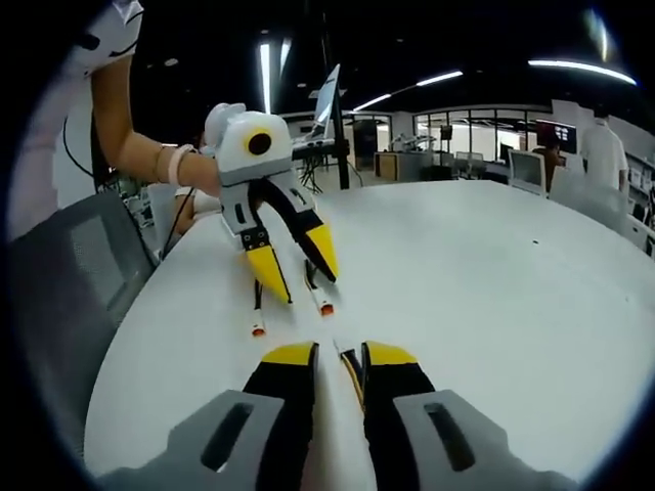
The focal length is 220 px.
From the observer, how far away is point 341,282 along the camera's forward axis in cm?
21.4

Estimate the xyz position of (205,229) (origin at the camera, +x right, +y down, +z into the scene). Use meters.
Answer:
(-0.291, -0.046, 0.422)

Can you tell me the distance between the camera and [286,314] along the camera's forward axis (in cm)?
17.6

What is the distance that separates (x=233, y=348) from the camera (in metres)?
0.141

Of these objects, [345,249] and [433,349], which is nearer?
[433,349]

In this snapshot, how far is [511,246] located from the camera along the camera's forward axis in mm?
245

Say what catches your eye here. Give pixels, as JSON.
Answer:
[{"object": "yellow-dark cable", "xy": [353, 370]}]

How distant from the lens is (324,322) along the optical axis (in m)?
0.165

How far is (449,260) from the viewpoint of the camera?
231mm

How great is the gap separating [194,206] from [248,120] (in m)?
0.865

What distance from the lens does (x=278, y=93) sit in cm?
403.9

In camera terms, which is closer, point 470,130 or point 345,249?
point 345,249

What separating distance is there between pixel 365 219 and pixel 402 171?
4.613m

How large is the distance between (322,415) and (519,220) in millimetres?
500

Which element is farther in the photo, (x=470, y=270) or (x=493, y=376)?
(x=470, y=270)

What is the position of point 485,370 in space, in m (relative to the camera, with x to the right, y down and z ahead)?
(0.100, 0.080, 0.101)

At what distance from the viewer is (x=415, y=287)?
0.194 metres

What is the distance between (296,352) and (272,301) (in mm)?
100
